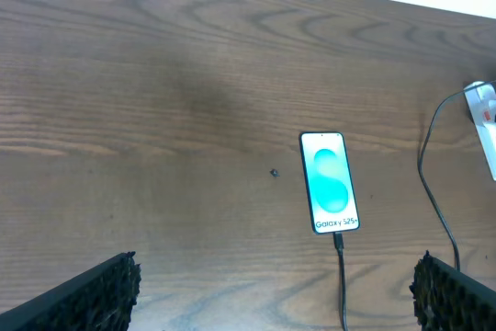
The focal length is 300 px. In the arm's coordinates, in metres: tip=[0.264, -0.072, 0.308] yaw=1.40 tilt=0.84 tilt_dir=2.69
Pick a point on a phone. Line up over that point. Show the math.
Phone: pixel (328, 177)
Spot straight below the gripper: (203, 271)
Error right in the picture ≈ 0.177 m
Error up in the picture ≈ 0.140 m
Picture right, in the arm's axes = (cos(yaw), sin(yaw)) = (cos(1.40), sin(1.40)) = (0.170, 0.985)
Picture up, in the arm's axes = (-sin(yaw), cos(yaw)) = (-0.985, 0.170)
Move = error right × picture right + error up × picture up = 0.177 × (0.170, 0.985) + 0.140 × (-0.985, 0.170) = (-0.108, 0.198) m
Goal = tip + move = (0.264, -0.072) + (-0.108, 0.198) = (0.156, 0.126) m
Length of the move = √((-0.108)² + 0.198²) = 0.226 m
Lined up before the move (within 0.02 m)? 0.226 ≥ 0.02, so no
